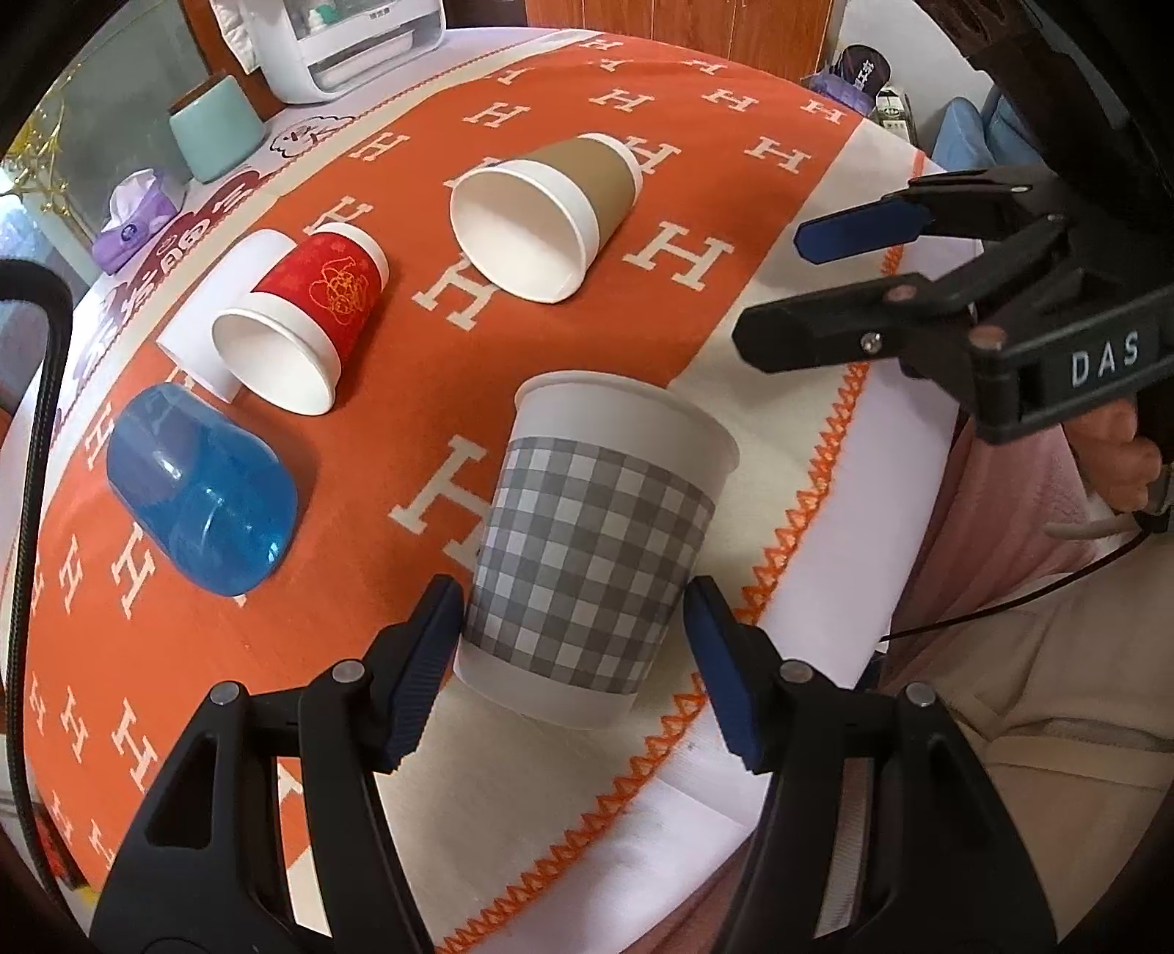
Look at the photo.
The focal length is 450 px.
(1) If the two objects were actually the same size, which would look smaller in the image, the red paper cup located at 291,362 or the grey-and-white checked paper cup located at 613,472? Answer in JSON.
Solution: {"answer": "the red paper cup"}
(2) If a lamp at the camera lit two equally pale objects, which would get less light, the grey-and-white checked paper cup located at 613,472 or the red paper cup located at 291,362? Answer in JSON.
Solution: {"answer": "the red paper cup"}
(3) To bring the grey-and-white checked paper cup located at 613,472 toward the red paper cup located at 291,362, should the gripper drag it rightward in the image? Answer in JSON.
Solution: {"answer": "no"}
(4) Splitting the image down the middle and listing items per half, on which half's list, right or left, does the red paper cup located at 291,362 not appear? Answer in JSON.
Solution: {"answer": "right"}
